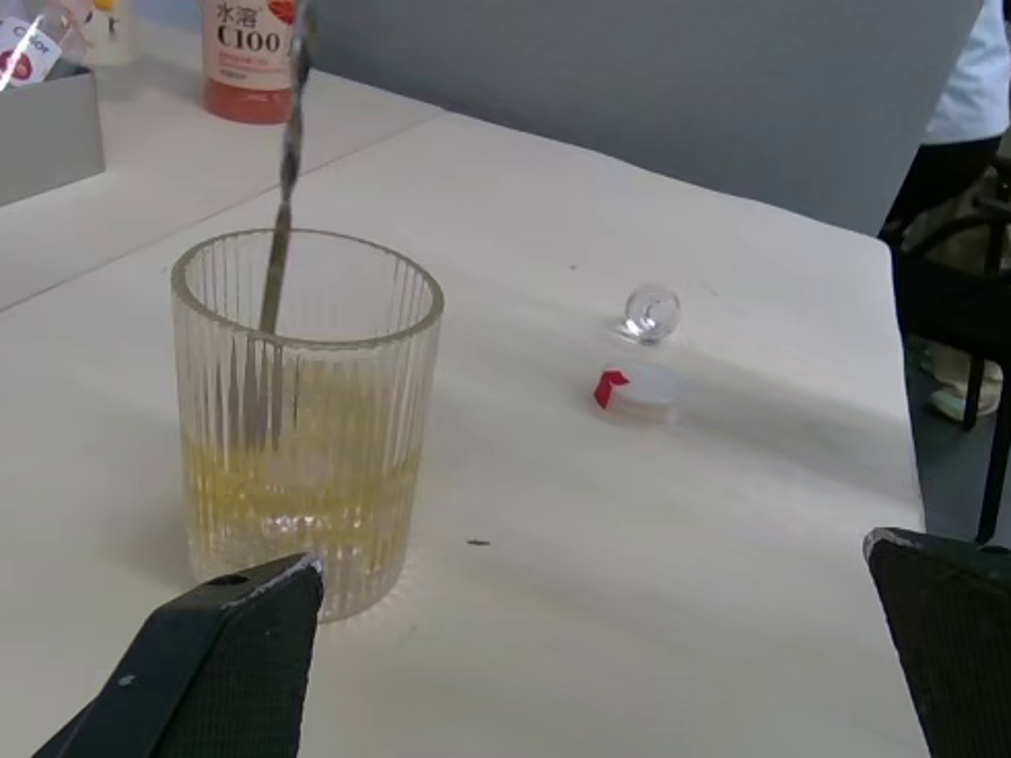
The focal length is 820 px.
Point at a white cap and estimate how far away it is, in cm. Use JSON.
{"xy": [635, 390], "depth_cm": 38.1}
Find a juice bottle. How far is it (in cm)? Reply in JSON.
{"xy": [237, 93], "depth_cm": 57.0}
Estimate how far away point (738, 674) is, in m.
0.260
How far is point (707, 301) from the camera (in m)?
0.500
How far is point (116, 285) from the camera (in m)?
0.383
